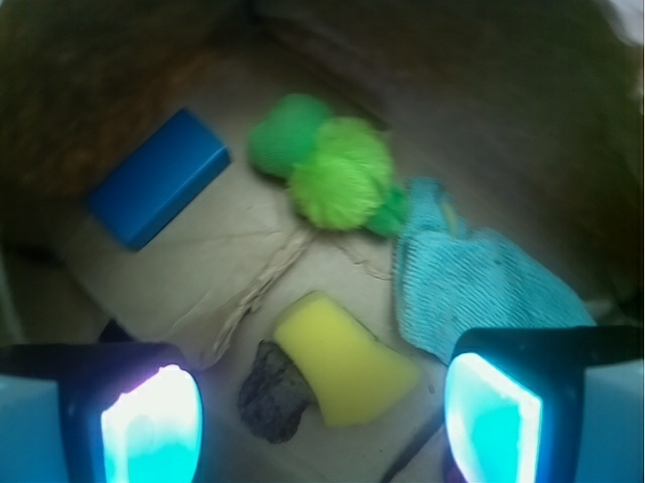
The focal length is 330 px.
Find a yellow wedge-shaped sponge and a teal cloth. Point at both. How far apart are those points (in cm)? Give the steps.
Yellow wedge-shaped sponge: at (357, 377), depth ≈ 13.6 cm
Teal cloth: at (462, 279), depth ≈ 15.1 cm
Gap in the image plane ≈ 6.4 cm
Depth gap = 15.1 - 13.6 = 1.5 cm
Distance = √(gap in the image plane² + depth gap²) = √(6.4² + 1.5²) = 6.6 cm
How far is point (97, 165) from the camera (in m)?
0.15
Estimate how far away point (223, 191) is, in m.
0.17
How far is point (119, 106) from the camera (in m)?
0.15
